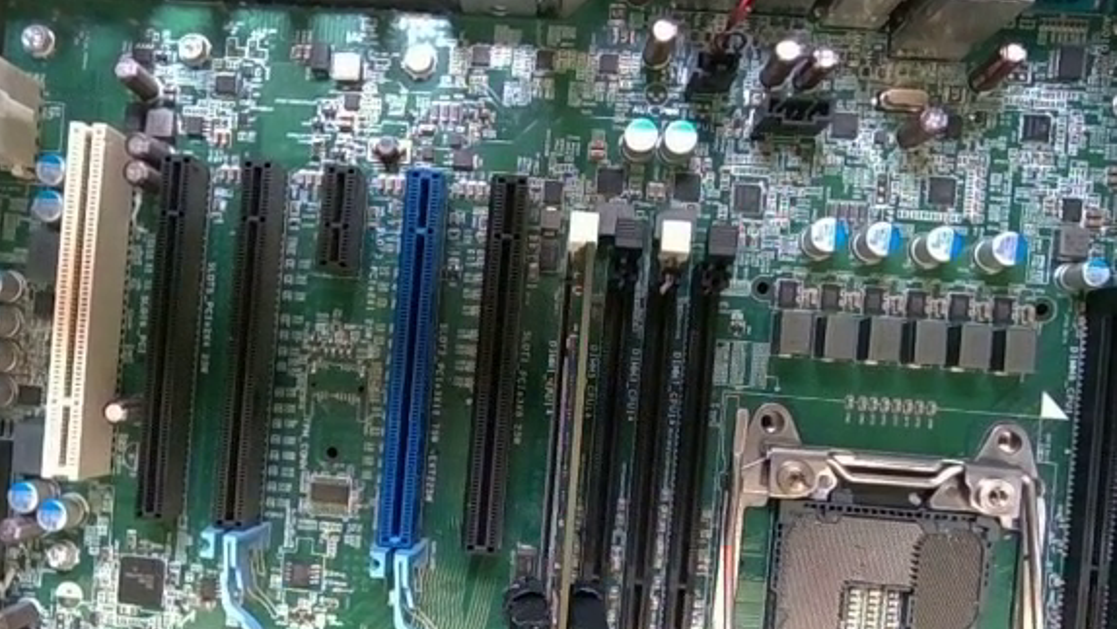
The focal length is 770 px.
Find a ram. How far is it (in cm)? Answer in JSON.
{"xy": [569, 407], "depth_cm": 18.5}
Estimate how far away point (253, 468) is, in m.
0.189
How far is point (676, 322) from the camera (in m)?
0.185
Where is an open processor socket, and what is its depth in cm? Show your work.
Pixel: (882, 606)
Edges: (717, 566), (1044, 600)
Size in the image = sqrt((1044 - 717)^2 + (600 - 566)^2) = 329 px
Physical size: about 7.6 cm
Depth = focal length * physical size / size in the image = 770 * 7.6 / 329 = 17.8 cm
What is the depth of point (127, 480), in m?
0.196
